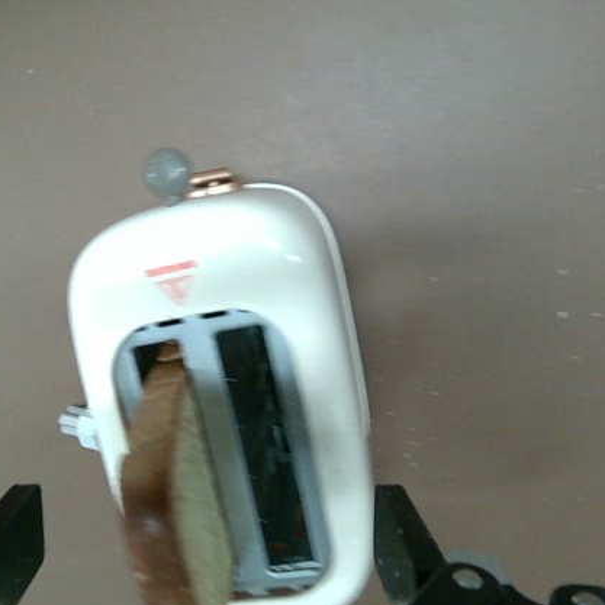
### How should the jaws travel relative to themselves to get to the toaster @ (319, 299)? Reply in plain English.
In gripper coordinates, the offset from the fingertips to the toaster @ (319, 299) is 0.044 m to the right, 0.047 m up and 0.095 m forward.

